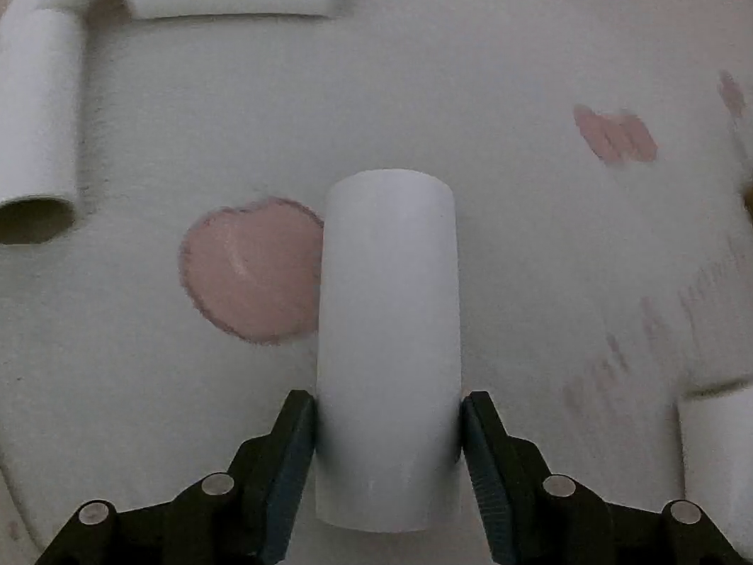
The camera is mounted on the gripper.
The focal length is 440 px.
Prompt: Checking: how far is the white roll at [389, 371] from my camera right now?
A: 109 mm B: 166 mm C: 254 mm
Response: A

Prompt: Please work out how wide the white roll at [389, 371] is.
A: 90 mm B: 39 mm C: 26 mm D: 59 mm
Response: B

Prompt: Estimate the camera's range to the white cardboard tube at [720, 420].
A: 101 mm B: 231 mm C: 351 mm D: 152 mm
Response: D

